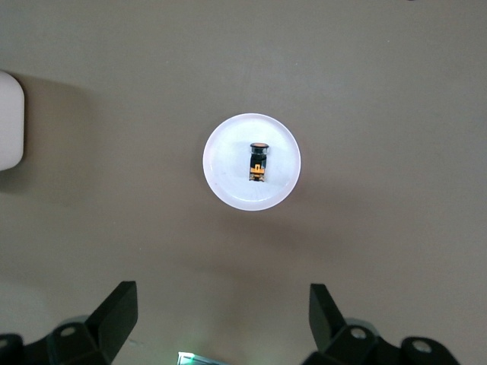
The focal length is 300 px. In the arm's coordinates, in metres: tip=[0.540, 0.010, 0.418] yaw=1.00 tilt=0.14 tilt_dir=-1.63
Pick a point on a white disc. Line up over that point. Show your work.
White disc: pixel (227, 153)
Spot straight below the gripper: (262, 177)
Offset right in the image: about -0.069 m
Offset up in the image: about 0.043 m
Image right, in the arm's axes = (cos(yaw), sin(yaw)) = (cos(1.00), sin(1.00)) = (0.540, 0.841)
Image up, in the arm's axes = (-sin(yaw), cos(yaw)) = (-0.841, 0.540)
Move = offset right * image right + offset up * image up = -0.069 * (0.540, 0.841) + 0.043 * (-0.841, 0.540) = (-0.073, -0.035) m
Goal = tip + move = (0.540, 0.010) + (-0.073, -0.035) = (0.467, -0.025) m
Length of the move = sqrt((-0.073)^2 + (-0.035)^2) = 0.081 m
Lined up before moving (within 0.02 m)? 0.081 >= 0.02, so no
